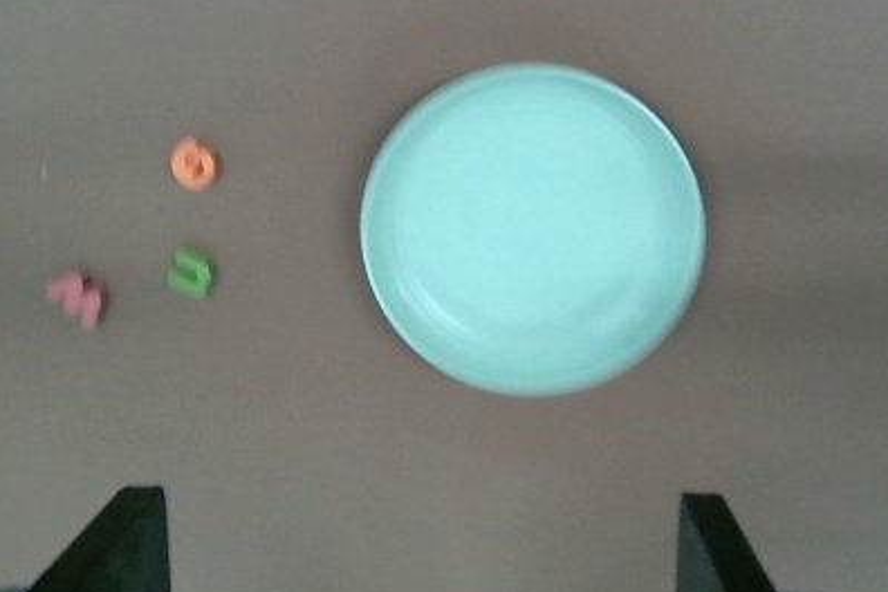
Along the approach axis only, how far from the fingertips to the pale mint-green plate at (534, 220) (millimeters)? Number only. 361
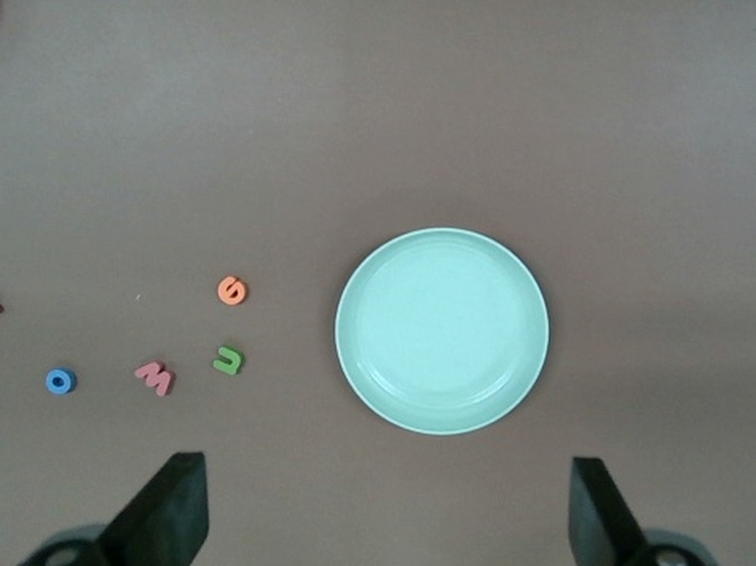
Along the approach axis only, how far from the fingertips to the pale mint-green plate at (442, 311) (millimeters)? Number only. 425
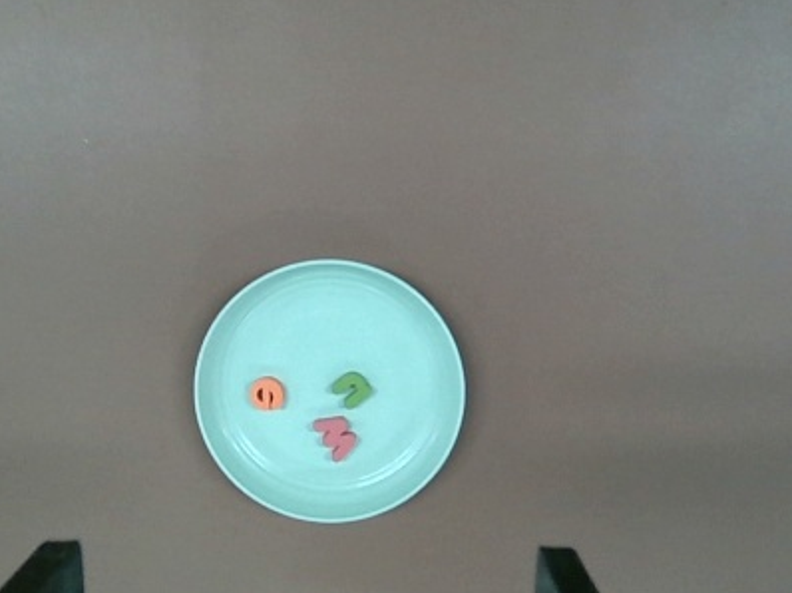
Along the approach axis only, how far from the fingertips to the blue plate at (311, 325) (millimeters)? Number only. 414
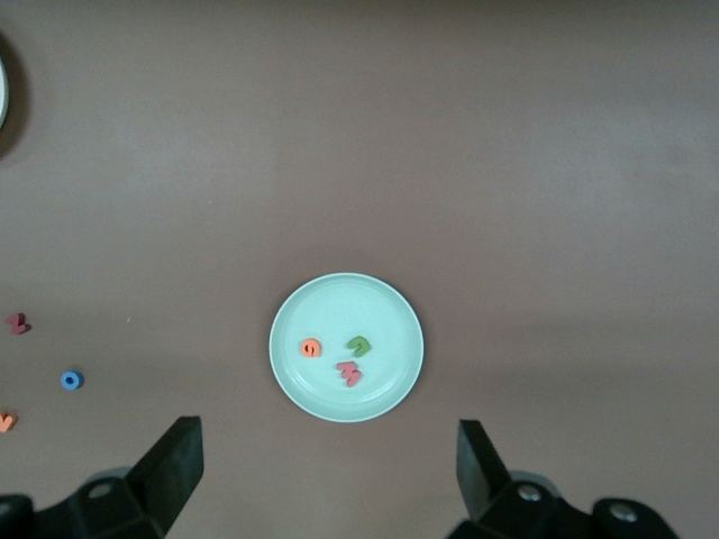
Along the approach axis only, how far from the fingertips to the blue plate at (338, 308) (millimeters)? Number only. 407
